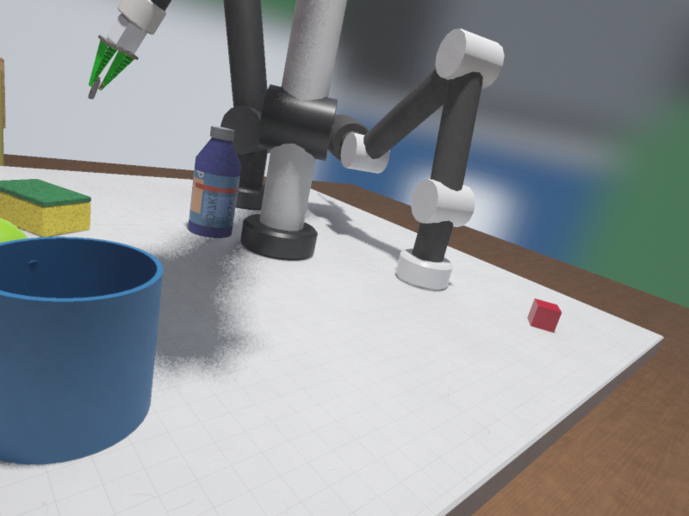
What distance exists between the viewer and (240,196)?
0.761m

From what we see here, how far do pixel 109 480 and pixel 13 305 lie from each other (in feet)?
0.311

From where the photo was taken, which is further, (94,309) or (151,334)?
(151,334)

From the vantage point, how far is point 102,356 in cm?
20.6

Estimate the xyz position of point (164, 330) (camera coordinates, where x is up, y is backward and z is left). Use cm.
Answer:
(-5.8, -34.4, 14.2)

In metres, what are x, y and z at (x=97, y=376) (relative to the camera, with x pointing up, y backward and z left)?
(-0.057, -0.207, 0.118)

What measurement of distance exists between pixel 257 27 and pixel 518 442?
71.2 cm

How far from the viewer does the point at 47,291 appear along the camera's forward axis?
256 mm

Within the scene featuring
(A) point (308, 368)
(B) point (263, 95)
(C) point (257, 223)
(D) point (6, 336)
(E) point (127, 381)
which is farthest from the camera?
(B) point (263, 95)

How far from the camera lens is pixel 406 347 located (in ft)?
1.324

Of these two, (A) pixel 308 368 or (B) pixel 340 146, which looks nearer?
(A) pixel 308 368

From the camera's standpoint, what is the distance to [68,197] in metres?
0.484

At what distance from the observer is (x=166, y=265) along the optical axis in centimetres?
46.6

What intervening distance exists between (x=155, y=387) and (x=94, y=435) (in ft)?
0.202

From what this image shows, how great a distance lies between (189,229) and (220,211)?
0.179 feet

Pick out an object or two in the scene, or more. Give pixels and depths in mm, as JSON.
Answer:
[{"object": "mug", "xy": [74, 346], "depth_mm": 196}, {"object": "block", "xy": [544, 315], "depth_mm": 518}, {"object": "bottle", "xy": [214, 186], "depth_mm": 562}, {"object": "sponge", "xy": [44, 207], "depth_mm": 456}]

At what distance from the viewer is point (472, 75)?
52.2 centimetres

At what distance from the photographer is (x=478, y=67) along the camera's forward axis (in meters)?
0.519
